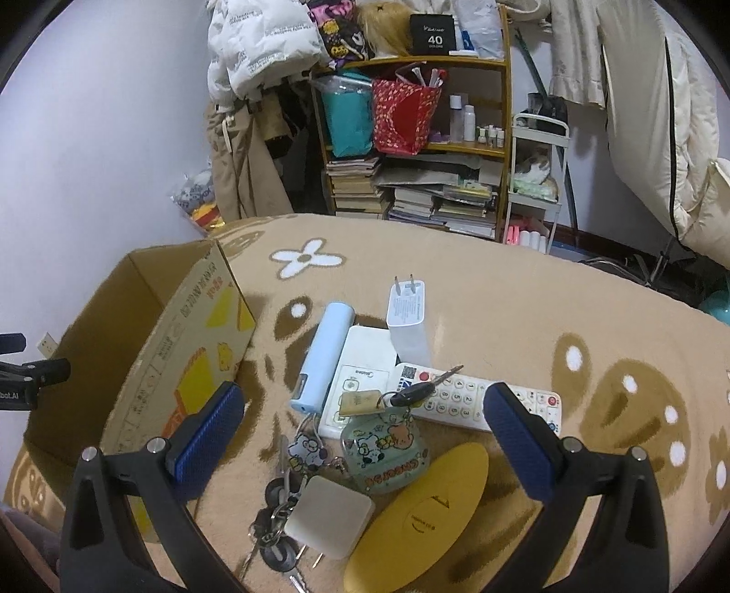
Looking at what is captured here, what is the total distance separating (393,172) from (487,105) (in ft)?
1.586

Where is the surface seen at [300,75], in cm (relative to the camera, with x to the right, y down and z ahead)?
(-21.1, -76.5, 69.7)

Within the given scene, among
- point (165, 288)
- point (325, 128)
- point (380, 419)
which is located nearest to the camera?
point (380, 419)

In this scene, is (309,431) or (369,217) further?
(369,217)

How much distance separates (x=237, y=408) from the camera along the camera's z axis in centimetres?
9.5

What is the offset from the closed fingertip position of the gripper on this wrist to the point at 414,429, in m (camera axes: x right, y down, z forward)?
(0.032, 0.047, 0.042)

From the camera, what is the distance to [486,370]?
22.8cm

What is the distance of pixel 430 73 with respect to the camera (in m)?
0.613

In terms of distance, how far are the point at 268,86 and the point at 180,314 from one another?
37.27 inches

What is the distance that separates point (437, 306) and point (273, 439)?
0.206 m

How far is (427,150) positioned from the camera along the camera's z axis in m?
0.879

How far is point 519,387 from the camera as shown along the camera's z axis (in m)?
0.196

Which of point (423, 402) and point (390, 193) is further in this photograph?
point (390, 193)

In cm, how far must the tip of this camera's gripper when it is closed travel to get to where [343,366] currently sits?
11.0

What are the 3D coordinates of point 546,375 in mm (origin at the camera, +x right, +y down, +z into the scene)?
(168, 66, 212)

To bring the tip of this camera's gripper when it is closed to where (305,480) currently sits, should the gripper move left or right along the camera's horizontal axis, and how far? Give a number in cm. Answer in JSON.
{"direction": "left", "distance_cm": 4.4}

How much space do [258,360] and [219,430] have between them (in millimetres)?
192

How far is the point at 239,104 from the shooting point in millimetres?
766

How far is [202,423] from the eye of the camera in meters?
0.073

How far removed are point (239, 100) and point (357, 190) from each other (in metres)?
0.593

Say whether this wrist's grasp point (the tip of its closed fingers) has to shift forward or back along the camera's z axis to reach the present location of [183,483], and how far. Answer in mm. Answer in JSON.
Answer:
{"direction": "back", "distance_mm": 76}

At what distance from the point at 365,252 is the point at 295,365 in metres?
0.186

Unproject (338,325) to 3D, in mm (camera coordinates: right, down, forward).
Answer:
(-23, 21, 257)

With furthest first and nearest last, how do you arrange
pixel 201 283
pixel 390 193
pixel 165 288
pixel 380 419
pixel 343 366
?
pixel 390 193, pixel 165 288, pixel 343 366, pixel 201 283, pixel 380 419

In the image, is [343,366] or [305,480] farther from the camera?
[343,366]

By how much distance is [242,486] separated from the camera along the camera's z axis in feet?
0.572

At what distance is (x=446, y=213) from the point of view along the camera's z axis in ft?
3.316
